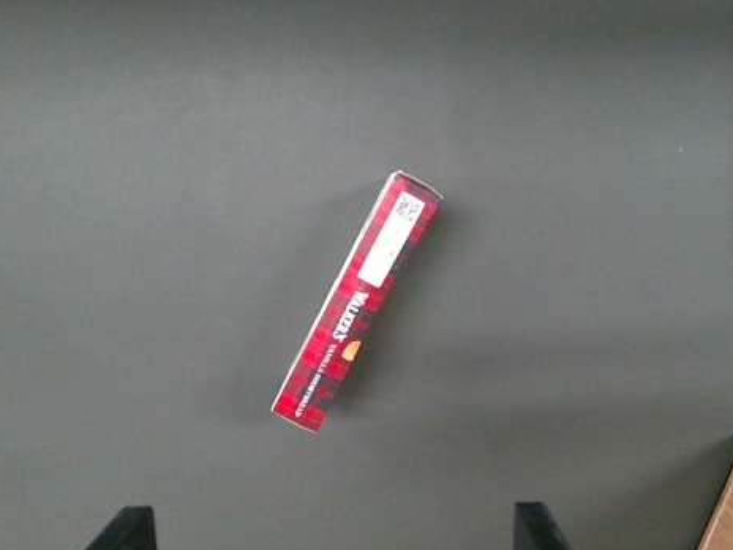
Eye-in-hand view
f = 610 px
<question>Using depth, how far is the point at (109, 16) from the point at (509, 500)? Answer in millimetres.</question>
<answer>570 mm</answer>
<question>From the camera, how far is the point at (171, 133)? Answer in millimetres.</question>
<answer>544 mm</answer>
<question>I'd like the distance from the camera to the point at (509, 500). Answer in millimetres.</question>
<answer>587 mm</answer>
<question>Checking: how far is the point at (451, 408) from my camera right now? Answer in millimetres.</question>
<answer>569 mm</answer>
